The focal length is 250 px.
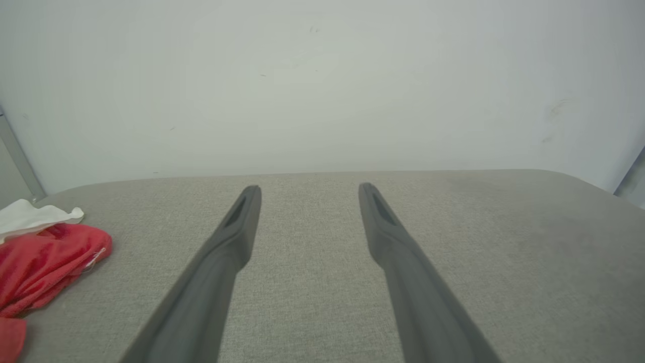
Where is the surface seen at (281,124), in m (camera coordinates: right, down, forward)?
(-0.091, -0.116, 0.574)

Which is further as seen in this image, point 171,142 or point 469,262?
point 171,142

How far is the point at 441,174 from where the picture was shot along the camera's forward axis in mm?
492

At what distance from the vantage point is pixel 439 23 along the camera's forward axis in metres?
0.53

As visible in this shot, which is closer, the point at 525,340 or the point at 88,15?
the point at 525,340

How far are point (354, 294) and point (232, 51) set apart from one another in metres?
0.49

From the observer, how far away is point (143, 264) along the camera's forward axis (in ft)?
0.82

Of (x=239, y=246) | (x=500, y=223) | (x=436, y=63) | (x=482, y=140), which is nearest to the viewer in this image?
(x=239, y=246)

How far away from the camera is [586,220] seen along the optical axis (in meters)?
0.36

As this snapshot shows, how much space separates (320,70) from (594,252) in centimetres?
53.9

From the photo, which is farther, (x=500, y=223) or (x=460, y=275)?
(x=500, y=223)

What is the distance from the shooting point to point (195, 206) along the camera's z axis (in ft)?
1.14

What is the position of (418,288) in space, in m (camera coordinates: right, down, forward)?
(0.024, 0.028, 0.060)

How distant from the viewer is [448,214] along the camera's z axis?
0.35 meters

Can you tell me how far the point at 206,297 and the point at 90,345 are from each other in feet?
0.71

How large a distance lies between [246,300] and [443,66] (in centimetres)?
62.4

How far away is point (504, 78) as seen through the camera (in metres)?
0.62

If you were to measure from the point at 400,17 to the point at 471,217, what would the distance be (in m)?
0.43

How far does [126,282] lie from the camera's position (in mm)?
231

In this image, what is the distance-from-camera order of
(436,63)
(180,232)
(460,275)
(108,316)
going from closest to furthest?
(108,316) → (460,275) → (180,232) → (436,63)

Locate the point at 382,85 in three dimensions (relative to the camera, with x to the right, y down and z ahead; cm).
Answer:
(14.4, -20.6, 57.3)

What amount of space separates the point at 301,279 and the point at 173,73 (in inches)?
19.19

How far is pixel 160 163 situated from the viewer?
57.3 centimetres
